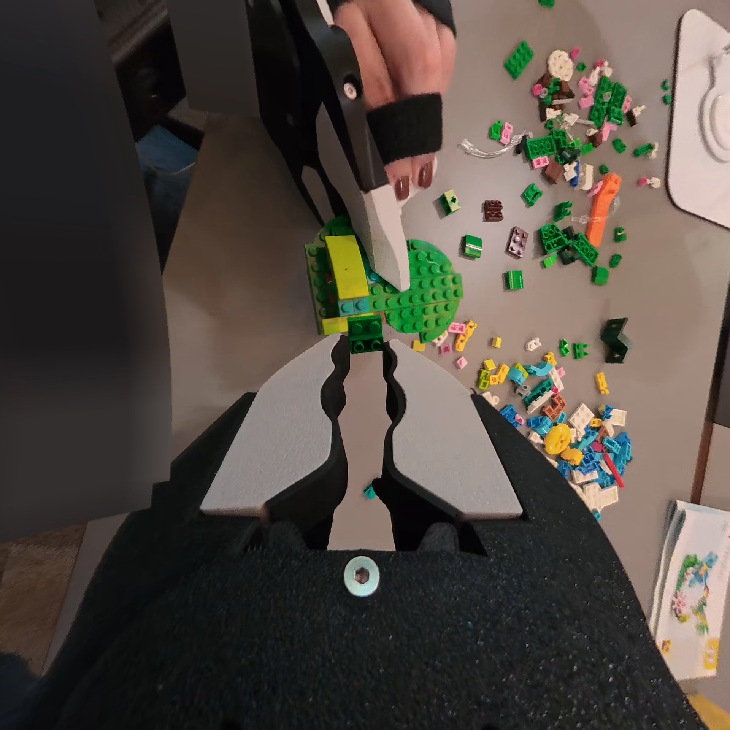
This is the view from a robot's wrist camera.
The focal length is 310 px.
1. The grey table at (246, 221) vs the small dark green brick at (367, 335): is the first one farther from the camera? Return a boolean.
True
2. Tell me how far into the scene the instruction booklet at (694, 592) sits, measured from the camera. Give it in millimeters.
Close to 360 mm.
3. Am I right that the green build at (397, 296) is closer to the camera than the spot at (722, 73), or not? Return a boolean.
True
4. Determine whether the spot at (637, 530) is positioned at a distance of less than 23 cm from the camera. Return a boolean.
False
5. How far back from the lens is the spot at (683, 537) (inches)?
The depth is 13.5 in.
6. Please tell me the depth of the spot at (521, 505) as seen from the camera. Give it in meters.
About 0.064 m from the camera.
